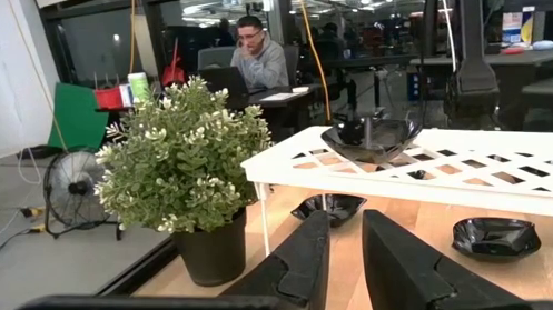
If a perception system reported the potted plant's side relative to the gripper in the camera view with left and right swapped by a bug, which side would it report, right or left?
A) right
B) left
A
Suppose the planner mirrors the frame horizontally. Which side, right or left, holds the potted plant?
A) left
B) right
B
